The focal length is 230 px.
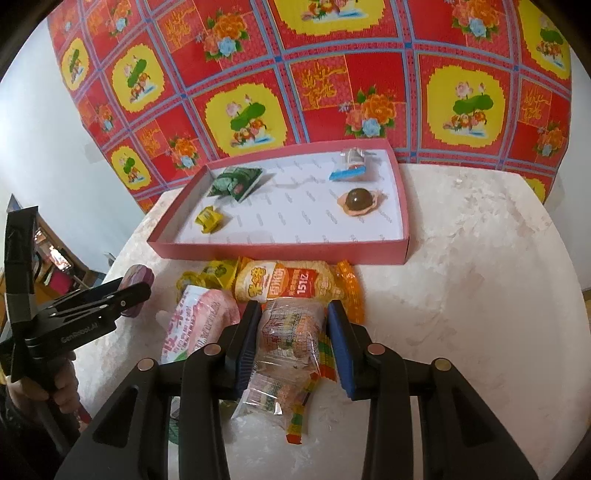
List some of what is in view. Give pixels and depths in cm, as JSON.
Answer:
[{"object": "soft candy bag", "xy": [286, 343], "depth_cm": 9.7}]

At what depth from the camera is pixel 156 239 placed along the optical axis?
251 millimetres

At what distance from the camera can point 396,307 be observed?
0.152 metres

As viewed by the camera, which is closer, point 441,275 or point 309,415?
point 309,415

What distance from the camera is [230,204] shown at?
28.8 centimetres

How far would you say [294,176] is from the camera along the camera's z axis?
29.2 centimetres

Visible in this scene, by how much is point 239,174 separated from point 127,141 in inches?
10.77

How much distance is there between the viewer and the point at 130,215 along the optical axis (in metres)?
0.521

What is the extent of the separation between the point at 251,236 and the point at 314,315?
15.1 centimetres

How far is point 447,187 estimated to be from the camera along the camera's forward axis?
21.4cm

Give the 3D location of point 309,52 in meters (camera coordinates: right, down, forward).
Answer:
(0.015, -0.219, 0.186)

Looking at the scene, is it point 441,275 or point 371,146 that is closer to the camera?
point 441,275

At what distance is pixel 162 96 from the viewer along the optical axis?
9.56 inches

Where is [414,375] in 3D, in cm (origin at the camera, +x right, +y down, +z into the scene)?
(4.3, 4.7, 6.5)

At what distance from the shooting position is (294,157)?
0.302 metres

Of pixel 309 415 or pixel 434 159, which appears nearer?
pixel 309 415

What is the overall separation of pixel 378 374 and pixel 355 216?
0.174 metres

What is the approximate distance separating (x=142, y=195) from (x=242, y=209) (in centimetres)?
33.6
